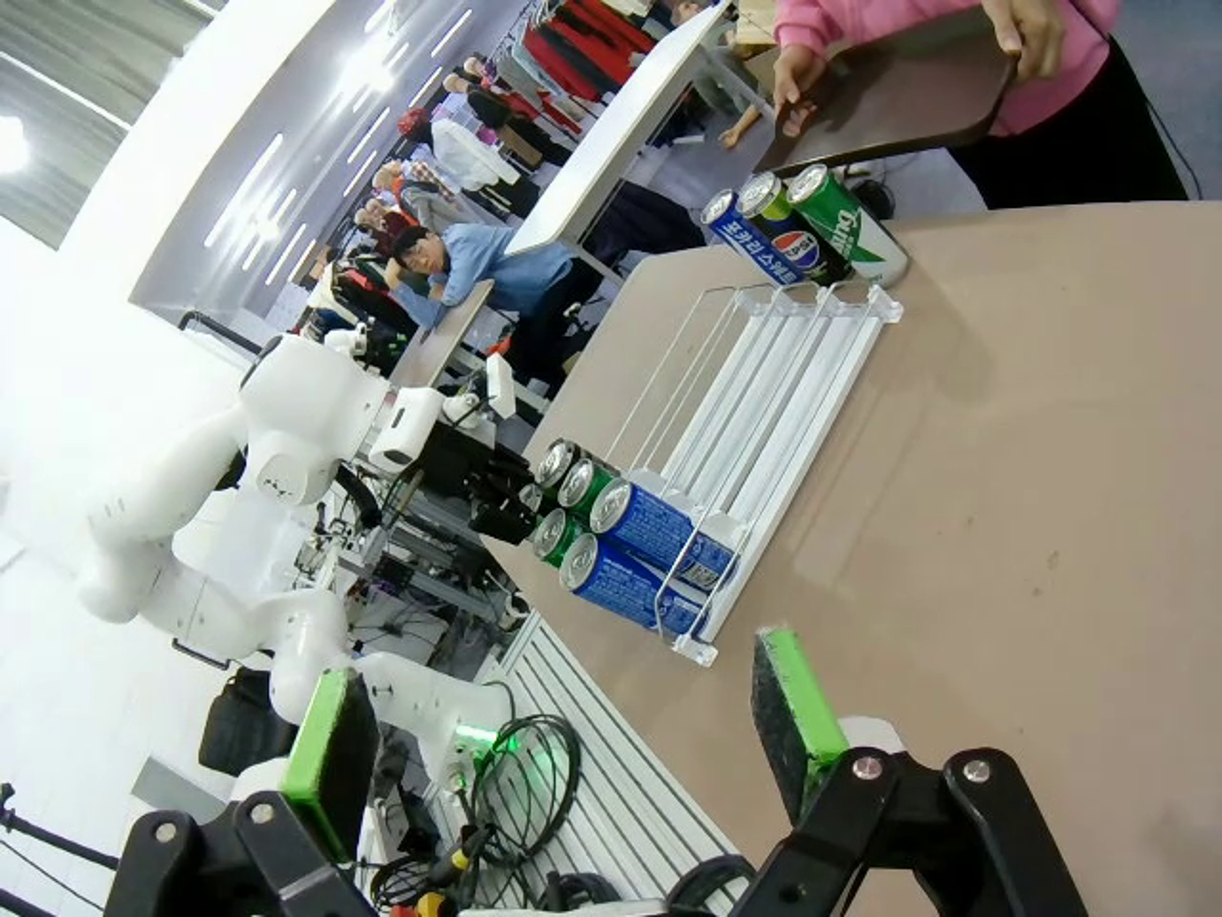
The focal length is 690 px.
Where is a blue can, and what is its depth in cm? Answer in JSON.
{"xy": [600, 574], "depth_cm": 55.9}
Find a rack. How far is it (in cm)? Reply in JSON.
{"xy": [766, 367], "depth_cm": 73.7}
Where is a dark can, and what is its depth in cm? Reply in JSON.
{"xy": [760, 199], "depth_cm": 65.0}
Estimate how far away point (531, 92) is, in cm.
455.8
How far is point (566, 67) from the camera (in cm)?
366.9
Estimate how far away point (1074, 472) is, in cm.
39.0
